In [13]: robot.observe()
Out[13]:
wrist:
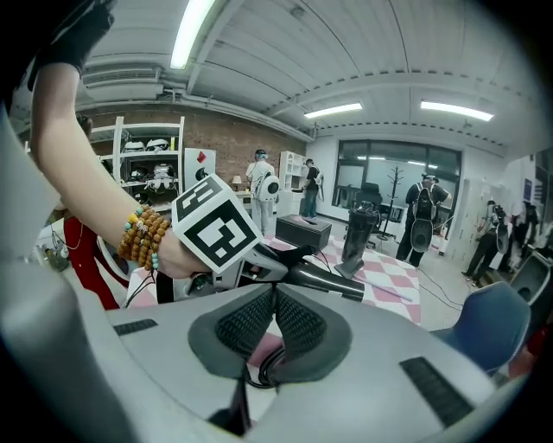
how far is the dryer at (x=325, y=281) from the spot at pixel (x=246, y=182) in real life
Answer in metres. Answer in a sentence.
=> The straight-line distance between the spot at pixel (x=246, y=182) and the dryer at (x=325, y=281) is 3.40 m.
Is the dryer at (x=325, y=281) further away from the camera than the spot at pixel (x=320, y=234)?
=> nope
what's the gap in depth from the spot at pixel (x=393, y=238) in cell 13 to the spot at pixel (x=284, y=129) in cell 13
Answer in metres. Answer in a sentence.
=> The depth gap between the spot at pixel (x=393, y=238) in cell 13 and the farther spot at pixel (x=284, y=129) in cell 13 is 0.61 m.
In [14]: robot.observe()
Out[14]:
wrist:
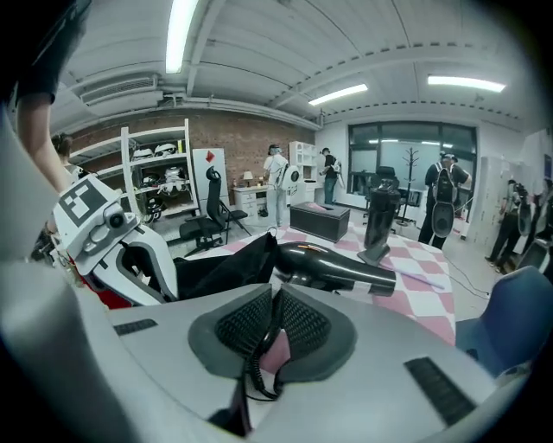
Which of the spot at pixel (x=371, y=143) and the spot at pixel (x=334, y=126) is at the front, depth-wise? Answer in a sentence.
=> Of the spot at pixel (x=371, y=143) and the spot at pixel (x=334, y=126), the camera is closer to the spot at pixel (x=371, y=143).
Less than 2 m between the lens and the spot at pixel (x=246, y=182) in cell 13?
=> nope
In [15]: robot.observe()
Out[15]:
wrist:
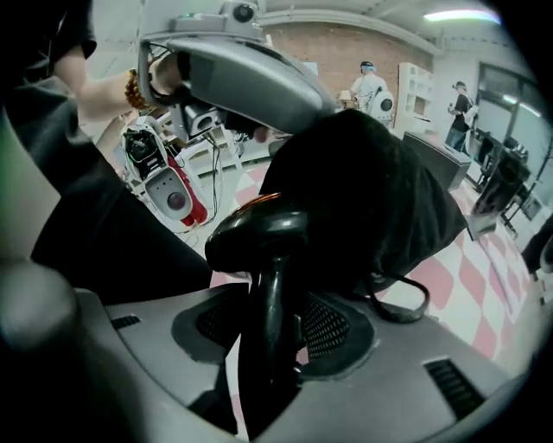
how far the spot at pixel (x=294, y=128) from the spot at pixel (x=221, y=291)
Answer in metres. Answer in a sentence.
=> The segment joining the spot at pixel (x=294, y=128) and the spot at pixel (x=221, y=291) has a length of 0.10 m.
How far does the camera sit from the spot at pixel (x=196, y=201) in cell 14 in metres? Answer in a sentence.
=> The spot at pixel (x=196, y=201) in cell 14 lies at roughly 2.02 m from the camera.
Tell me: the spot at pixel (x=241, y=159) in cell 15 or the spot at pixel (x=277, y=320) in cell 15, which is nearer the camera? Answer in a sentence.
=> Weighing the spot at pixel (x=241, y=159) in cell 15 against the spot at pixel (x=277, y=320) in cell 15 for camera distance, the nearer is the spot at pixel (x=277, y=320) in cell 15.
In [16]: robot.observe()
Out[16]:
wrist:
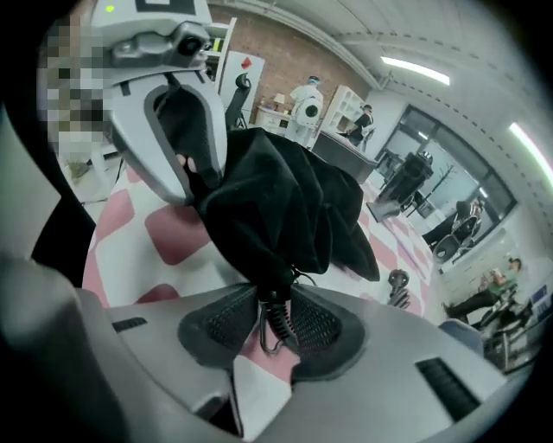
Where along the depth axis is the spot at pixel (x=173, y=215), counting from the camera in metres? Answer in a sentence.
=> The estimated depth of the spot at pixel (x=173, y=215) from the camera is 0.14 m.
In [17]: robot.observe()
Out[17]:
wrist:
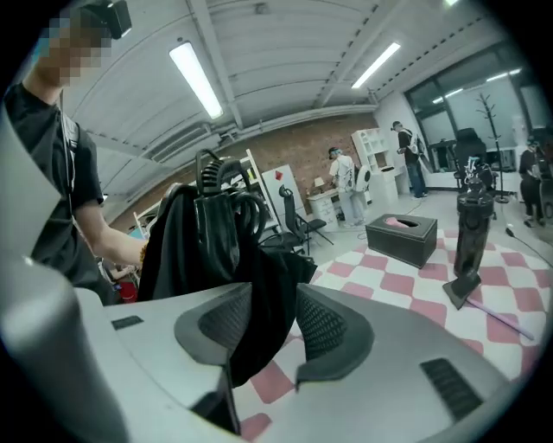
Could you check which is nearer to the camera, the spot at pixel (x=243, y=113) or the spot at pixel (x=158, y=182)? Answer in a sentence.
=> Between the spot at pixel (x=243, y=113) and the spot at pixel (x=158, y=182), the one more in the foreground is the spot at pixel (x=243, y=113).
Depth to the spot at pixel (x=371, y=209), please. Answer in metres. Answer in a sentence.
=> The camera is separated from the spot at pixel (x=371, y=209) by 2.76 m.
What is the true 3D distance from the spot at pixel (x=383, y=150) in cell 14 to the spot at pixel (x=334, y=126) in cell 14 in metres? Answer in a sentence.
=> Going straight from the spot at pixel (x=383, y=150) in cell 14 to the spot at pixel (x=334, y=126) in cell 14 covers 1.69 m.
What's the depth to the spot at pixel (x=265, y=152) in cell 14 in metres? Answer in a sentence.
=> Looking through the camera, the spot at pixel (x=265, y=152) in cell 14 is about 3.27 m away.
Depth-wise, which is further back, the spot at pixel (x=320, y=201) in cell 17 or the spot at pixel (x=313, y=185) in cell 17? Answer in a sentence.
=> Of the spot at pixel (x=320, y=201) in cell 17 and the spot at pixel (x=313, y=185) in cell 17, the one sitting further away is the spot at pixel (x=313, y=185) in cell 17.
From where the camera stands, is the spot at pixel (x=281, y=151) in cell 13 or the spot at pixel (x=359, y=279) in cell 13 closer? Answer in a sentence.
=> Of the spot at pixel (x=281, y=151) in cell 13 and the spot at pixel (x=359, y=279) in cell 13, the camera is closer to the spot at pixel (x=359, y=279) in cell 13.
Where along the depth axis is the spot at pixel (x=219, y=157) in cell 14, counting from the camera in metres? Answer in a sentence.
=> The depth of the spot at pixel (x=219, y=157) in cell 14 is 2.09 m.
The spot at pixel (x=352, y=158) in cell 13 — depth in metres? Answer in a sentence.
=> The distance from the camera to the spot at pixel (x=352, y=158) in cell 13 is 3.44 m.
